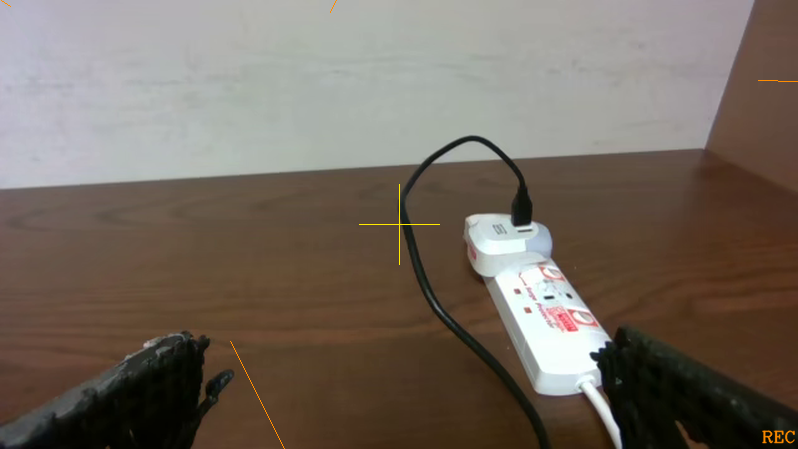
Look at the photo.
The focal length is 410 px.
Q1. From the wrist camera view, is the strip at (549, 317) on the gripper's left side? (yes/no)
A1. No

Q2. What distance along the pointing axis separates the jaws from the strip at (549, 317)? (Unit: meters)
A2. 0.175 metres

